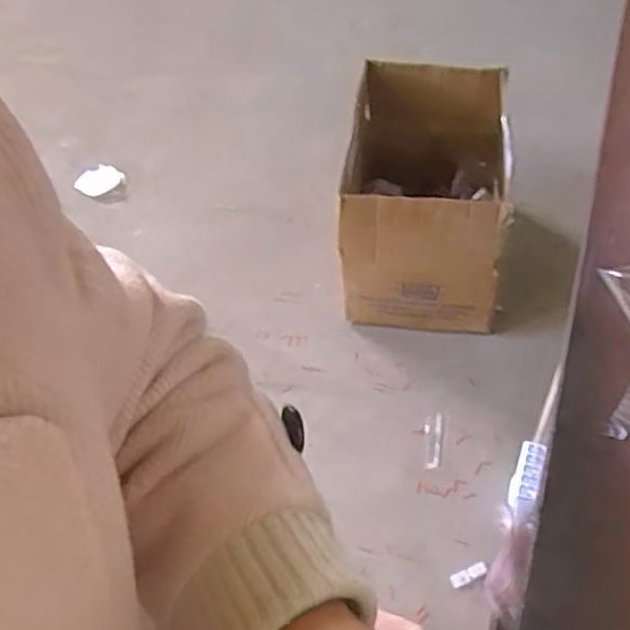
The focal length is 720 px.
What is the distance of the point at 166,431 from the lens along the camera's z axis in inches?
13.63

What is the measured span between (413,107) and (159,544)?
4.062 ft

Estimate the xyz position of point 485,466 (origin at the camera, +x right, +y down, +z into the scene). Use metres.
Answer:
(0.286, 0.252, 1.150)

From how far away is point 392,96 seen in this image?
4.675ft

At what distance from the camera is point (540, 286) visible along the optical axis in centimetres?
137.9

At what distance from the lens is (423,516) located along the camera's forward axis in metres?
1.10

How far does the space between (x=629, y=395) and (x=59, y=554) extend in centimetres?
28.5

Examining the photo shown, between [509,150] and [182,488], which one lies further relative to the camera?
[509,150]

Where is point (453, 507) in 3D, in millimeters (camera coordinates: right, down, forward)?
(223, 307, 1108)

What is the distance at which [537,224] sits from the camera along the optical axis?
1.51 metres

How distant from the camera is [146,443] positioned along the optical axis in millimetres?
343

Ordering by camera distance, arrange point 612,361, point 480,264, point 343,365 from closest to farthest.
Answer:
point 612,361, point 480,264, point 343,365

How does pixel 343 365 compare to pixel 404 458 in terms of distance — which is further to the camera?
pixel 343 365

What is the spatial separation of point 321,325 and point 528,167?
25.17 inches

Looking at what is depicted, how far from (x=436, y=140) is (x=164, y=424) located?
1201mm

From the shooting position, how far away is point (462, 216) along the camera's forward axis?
111.3 cm

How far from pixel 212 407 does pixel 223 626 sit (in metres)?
0.11

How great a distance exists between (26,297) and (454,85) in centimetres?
122.7

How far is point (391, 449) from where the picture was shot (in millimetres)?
1194

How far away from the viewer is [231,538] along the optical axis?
0.30m

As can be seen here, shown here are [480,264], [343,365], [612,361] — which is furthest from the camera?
[343,365]

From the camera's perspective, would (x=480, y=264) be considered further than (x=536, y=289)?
No

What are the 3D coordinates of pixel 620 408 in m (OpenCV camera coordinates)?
(0.167, 0.051, 0.369)
